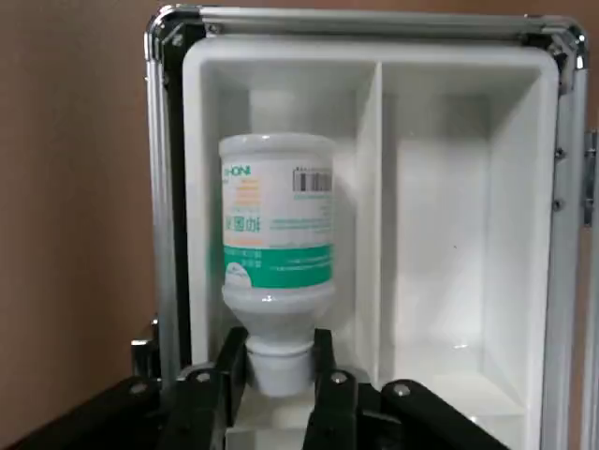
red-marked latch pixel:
Not visible
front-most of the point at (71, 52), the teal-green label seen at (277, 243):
The teal-green label seen at (277, 243)
